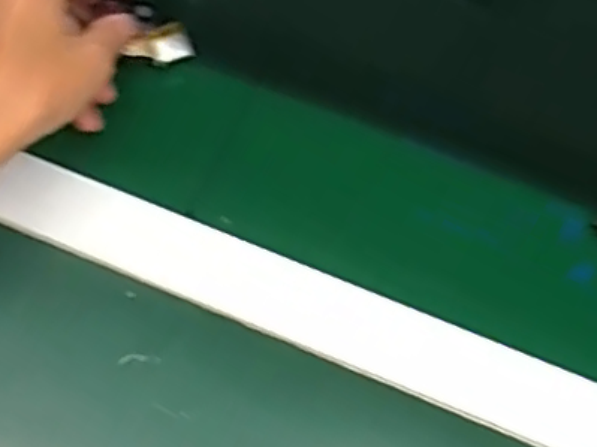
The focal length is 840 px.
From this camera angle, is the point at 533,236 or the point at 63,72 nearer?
the point at 63,72

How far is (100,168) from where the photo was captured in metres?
0.433

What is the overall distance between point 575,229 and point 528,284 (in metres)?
0.040

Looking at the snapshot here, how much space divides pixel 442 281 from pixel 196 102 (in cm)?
17.1

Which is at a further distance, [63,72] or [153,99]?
[153,99]

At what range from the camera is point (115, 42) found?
17.42 inches

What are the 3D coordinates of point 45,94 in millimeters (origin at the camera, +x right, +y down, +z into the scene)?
(-119, -60, 383)

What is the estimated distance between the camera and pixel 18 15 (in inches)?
14.98

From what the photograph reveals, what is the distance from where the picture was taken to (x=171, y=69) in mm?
481

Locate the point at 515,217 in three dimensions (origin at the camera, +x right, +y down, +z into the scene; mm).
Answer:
(119, -4, 474)

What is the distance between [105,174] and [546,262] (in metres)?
0.242

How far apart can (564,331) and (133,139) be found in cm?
25.1

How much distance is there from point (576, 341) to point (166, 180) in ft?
0.762

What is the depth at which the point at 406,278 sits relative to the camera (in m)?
0.475

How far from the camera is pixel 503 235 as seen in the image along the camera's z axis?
1.550ft

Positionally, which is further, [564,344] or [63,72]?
[564,344]

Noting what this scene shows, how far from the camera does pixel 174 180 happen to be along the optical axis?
45.0cm

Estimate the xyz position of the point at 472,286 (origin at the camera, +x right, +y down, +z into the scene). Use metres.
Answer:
(0.095, 0.034, 0.472)

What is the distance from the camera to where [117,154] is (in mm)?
443

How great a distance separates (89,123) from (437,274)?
208 mm

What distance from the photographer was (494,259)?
0.471 meters
